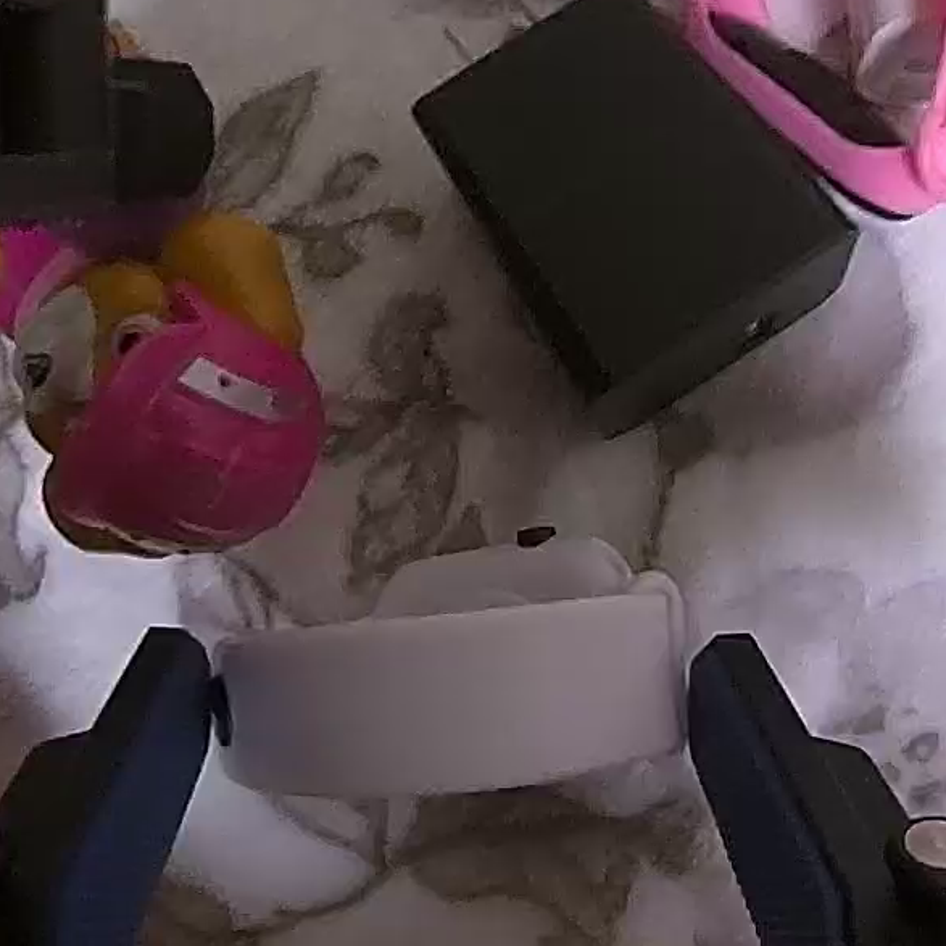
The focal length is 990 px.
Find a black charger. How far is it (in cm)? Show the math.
Position in the image: (658, 236)
Opposite edges: (507, 275), (752, 115)
Size in the image = √((752 − 507)² + (275 − 115)²) = 293 px
Actual size ≈ 3.8 cm
Distance = focal length × actual size / size in the image = 990 × 3.8 / 293 = 12.8 cm
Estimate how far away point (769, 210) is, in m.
0.12
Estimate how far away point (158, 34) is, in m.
0.18
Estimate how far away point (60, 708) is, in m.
0.16
